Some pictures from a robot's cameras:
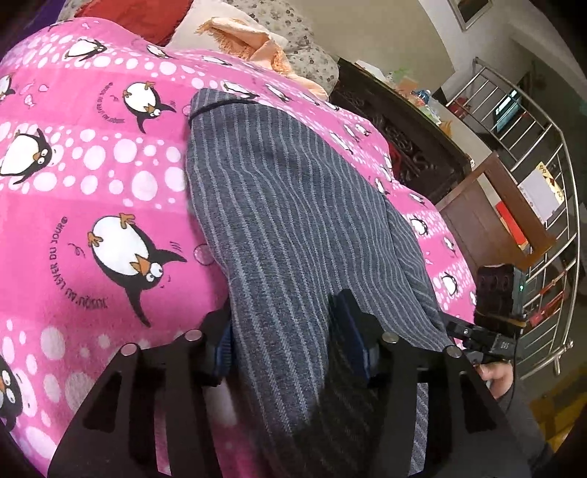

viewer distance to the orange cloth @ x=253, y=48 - 47.8 cm
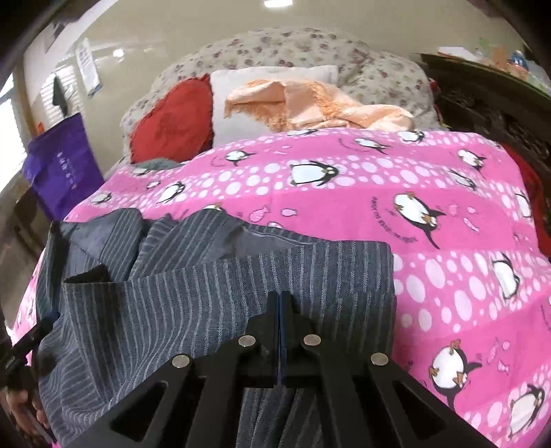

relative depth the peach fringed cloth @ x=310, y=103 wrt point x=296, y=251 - 29.2 cm
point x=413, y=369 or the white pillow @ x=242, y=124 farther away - The white pillow @ x=242, y=124
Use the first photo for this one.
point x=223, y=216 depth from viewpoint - 10.7 cm
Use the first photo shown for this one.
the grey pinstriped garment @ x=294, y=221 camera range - 12.1 cm
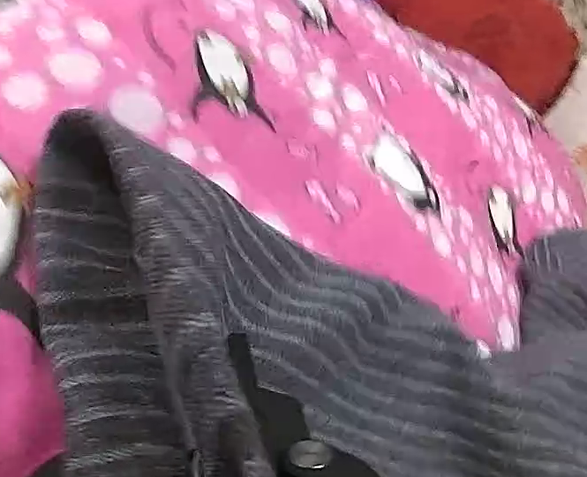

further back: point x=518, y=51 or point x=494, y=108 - Point x=518, y=51
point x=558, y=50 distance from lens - 84.6 cm
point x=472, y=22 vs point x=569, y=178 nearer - Point x=569, y=178
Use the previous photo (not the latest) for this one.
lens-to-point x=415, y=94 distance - 47.5 cm
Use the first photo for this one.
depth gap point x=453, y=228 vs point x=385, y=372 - 55.0 cm
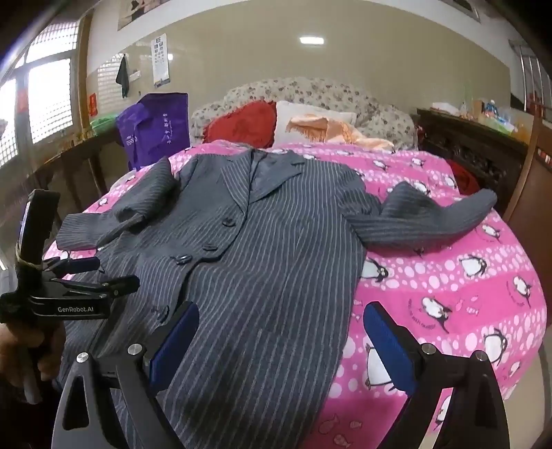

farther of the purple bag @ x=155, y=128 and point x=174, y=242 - The purple bag @ x=155, y=128
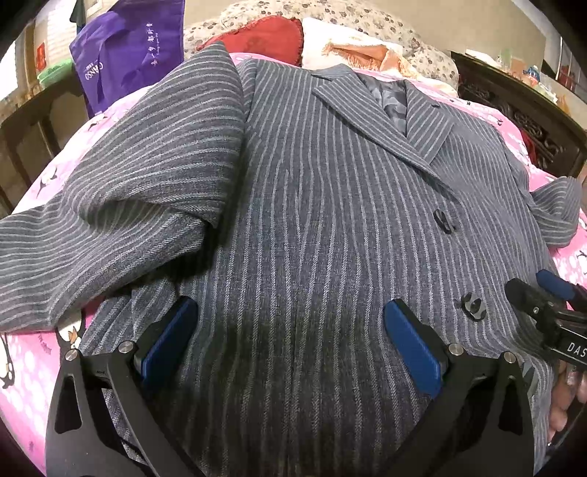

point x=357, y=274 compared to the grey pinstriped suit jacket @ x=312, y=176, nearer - Point x=357, y=274
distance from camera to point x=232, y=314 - 10.2 cm
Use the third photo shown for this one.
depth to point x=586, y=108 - 84.8 cm
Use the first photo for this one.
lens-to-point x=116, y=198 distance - 9.5 cm
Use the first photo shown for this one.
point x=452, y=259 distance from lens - 40.1 cm
